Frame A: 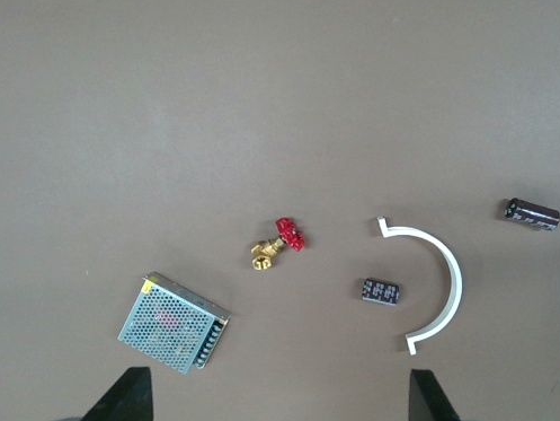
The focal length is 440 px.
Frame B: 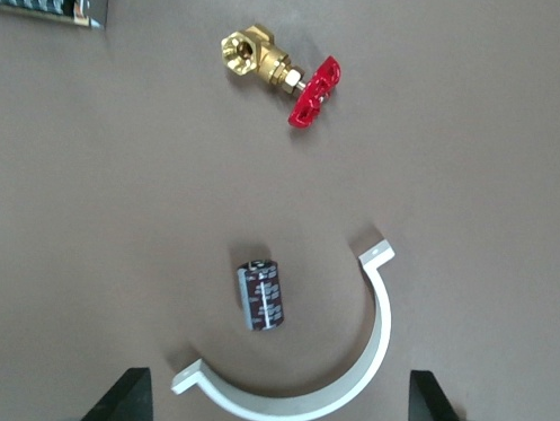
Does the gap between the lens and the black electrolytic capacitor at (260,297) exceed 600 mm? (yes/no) no
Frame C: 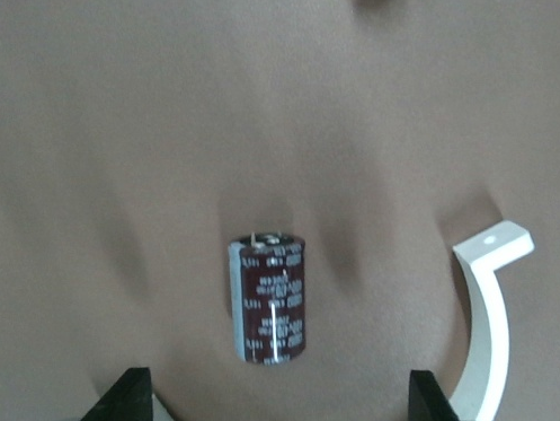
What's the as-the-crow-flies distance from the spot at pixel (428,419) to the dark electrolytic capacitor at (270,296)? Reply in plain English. A string stretched from the spot at pixel (428,419) to the dark electrolytic capacitor at (270,296) would measure 69 mm.
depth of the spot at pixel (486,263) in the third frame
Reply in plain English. The spot at pixel (486,263) in the third frame appears at a camera distance of 160 mm.
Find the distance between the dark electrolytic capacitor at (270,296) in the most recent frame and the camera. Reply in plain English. As far as I can tell, the dark electrolytic capacitor at (270,296) in the most recent frame is 164 mm from the camera.
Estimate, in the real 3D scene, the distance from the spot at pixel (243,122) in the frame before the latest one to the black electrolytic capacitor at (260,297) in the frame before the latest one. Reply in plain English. The black electrolytic capacitor at (260,297) in the frame before the latest one lies at a distance from the spot at pixel (243,122) in the frame before the latest one of about 128 mm.
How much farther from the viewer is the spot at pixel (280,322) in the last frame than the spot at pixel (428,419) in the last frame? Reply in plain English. The spot at pixel (280,322) in the last frame sits deeper in the scene than the spot at pixel (428,419) in the last frame, by 45 mm.
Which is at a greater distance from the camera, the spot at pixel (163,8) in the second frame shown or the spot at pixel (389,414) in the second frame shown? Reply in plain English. Of the spot at pixel (163,8) in the second frame shown and the spot at pixel (389,414) in the second frame shown, the one sitting further away is the spot at pixel (389,414) in the second frame shown.
